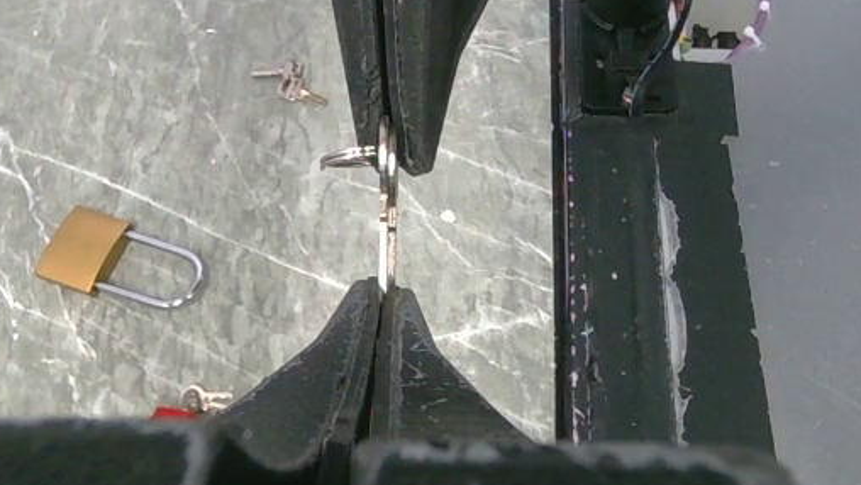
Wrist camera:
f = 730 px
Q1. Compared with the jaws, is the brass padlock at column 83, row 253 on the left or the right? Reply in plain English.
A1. Going by the photo, left.

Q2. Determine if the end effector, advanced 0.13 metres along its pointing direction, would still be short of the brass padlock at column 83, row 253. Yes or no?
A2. yes

